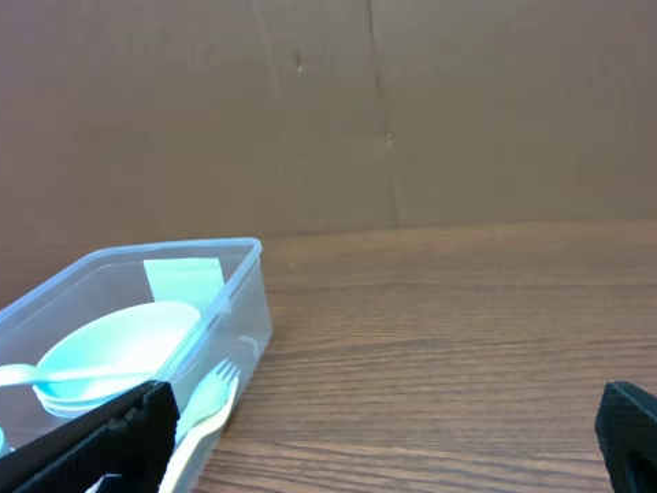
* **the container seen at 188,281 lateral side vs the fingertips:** left
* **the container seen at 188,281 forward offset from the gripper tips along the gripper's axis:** 312 mm
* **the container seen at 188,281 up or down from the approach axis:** down
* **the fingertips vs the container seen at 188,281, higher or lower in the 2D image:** lower
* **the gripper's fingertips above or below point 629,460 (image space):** above
